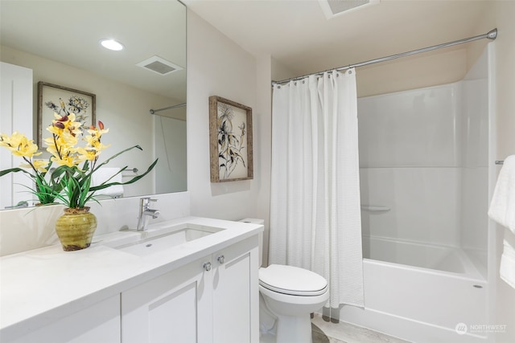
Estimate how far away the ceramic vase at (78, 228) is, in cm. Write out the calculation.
Edges: (75, 208), (75, 250)
True size ≈ 15.6 cm
Size in pixels = 250 - 208 = 42 px
Focal length ≈ 230 px
Distance from the camera = focal length · true size / size in pixels = 230 · 15.6 / 42 = 85.4 cm
